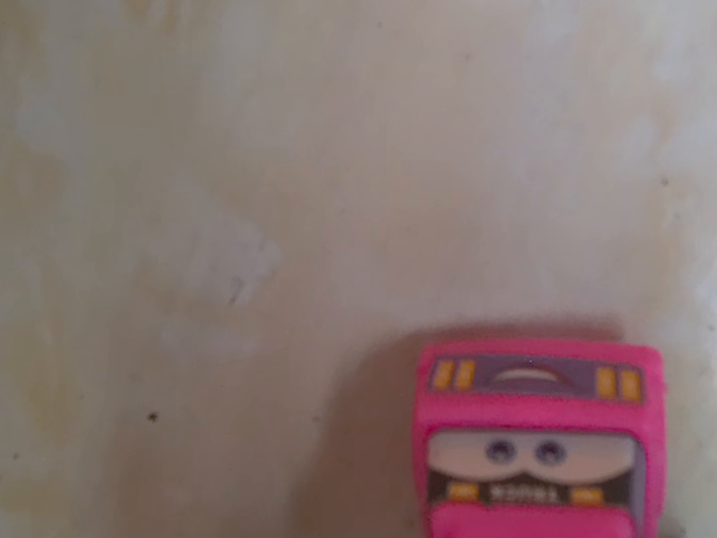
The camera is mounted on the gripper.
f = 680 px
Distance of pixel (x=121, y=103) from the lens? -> ~8.8 cm.
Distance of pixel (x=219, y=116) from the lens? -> ~8.6 cm.
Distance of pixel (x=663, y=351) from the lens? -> ~8.5 cm.
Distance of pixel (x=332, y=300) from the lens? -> ~9.1 cm.
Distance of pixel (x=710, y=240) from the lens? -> ~7.9 cm.
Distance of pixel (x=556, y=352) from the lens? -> ~8.1 cm.
